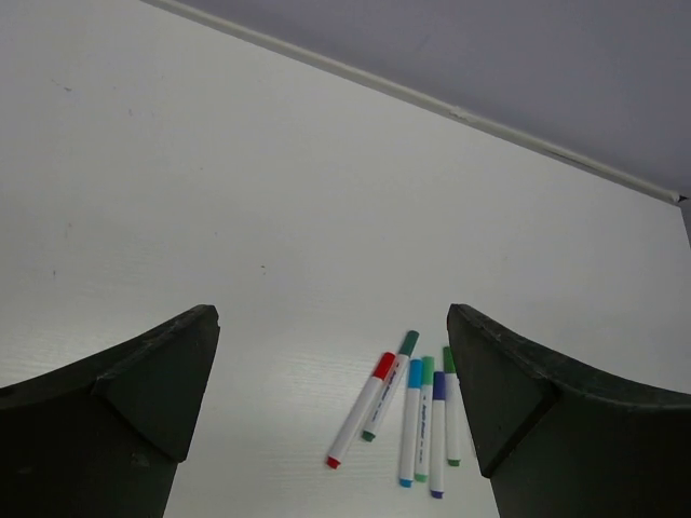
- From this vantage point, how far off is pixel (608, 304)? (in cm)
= 61.0
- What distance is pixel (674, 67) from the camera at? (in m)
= 0.524
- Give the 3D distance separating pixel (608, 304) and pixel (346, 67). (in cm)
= 49.7
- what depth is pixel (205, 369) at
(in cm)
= 13.8
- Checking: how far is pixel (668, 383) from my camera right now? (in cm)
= 59.7
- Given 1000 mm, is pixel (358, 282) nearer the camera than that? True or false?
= True
